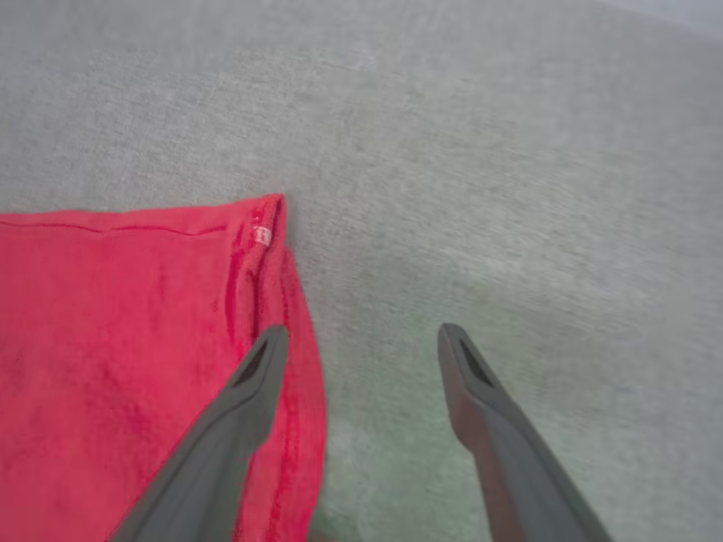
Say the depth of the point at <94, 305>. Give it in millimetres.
Around 155 mm.
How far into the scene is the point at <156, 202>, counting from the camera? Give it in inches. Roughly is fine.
7 in from the camera.
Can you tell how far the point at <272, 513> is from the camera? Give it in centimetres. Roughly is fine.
14 cm, roughly.
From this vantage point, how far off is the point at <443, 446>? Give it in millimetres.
Somewhere near 154 mm.
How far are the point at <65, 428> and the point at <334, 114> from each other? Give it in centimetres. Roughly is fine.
I get 18 cm.
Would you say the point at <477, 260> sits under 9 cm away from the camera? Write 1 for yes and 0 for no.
0
